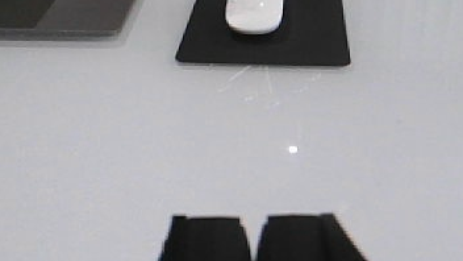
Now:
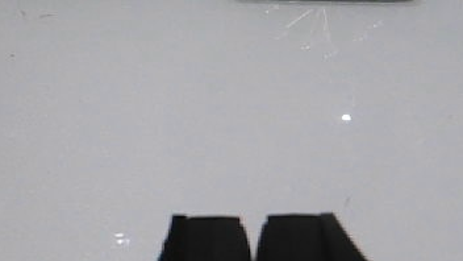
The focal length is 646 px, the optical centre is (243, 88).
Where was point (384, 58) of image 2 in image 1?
[319, 125]
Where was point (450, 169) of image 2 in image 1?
[378, 236]
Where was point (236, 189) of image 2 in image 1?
hidden
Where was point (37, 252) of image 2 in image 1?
out of view
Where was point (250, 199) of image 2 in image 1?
out of view
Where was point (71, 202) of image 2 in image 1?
out of view
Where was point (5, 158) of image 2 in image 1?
out of view
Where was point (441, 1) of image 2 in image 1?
[371, 68]
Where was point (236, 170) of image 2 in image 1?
hidden
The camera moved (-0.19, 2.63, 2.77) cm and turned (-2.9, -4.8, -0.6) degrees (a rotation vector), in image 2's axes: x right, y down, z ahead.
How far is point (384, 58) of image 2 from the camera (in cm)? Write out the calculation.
Match in image 1: (319, 125)
Lens distortion: small
With the camera's turn undone = (319, 125) rotated by (2.9, 4.8, 0.6) degrees = (374, 94)
Disparity in y = 94 - 58 = 36 px
Pixels from centre = 94 - 88 = 6 px
Depth = (focal length × move down - pixels from centre × move ahead) / disparity = (646 × 2.63 - 6 × 2.77) / 36 = (1698.98 - 16.62) / 36 = 1682.36 / 36 = 46.7 cm
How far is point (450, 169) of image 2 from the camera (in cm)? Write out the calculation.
Match in image 1: (378, 236)
Lens distortion: small
With the camera's turn undone = (378, 236) rotated by (2.9, 4.8, 0.6) degrees = (432, 206)
Disparity in y = 206 - 169 = 37 px
Pixels from centre = 206 - 88 = 118 px
Depth = (focal length × move down - pixels from centre × move ahead) / disparity = (646 × 2.63 - 118 × 2.77) / 37 = (1698.98 - 326.86) / 37 = 1372.12 / 37 = 37.1 cm
